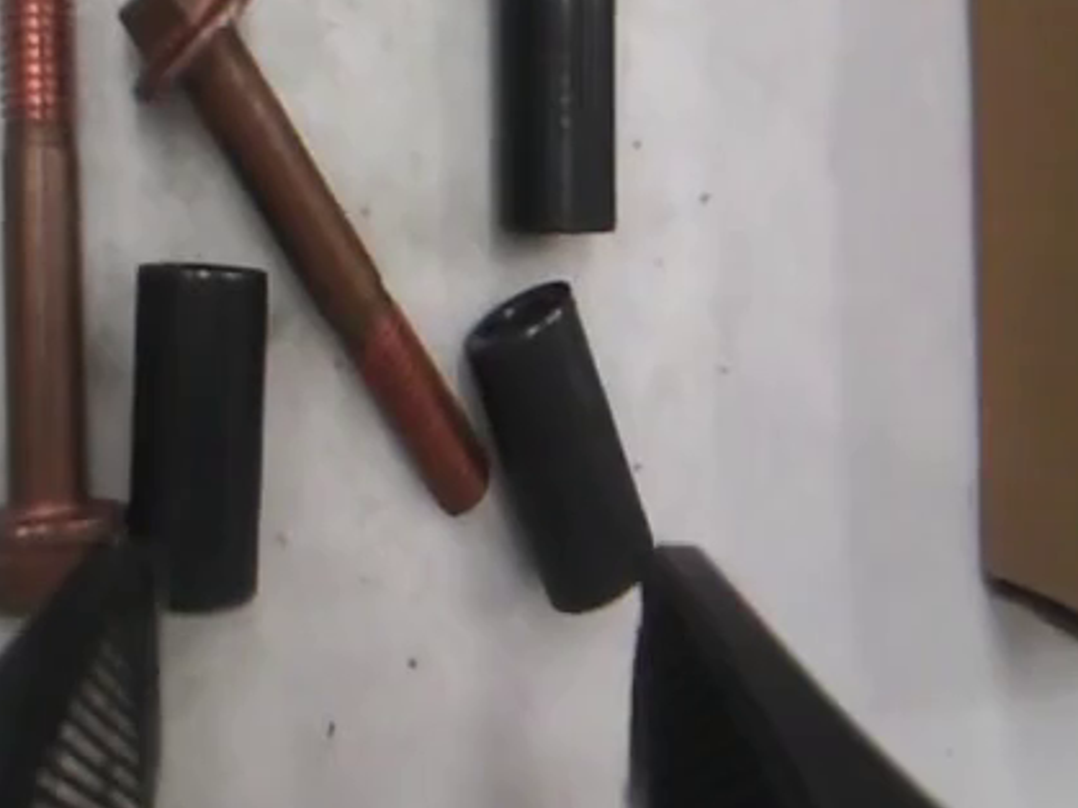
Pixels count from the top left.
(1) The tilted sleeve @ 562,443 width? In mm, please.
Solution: 16 millimetres.
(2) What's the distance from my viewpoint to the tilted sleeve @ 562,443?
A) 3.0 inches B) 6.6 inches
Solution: B
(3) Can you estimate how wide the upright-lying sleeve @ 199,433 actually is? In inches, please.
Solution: 0.6 inches.
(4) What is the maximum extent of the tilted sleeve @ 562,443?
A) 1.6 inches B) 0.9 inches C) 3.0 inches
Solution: A
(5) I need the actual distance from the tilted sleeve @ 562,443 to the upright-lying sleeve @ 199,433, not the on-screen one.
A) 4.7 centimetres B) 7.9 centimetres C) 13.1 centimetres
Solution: A
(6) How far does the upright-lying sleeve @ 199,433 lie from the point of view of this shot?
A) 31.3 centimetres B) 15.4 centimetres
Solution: B
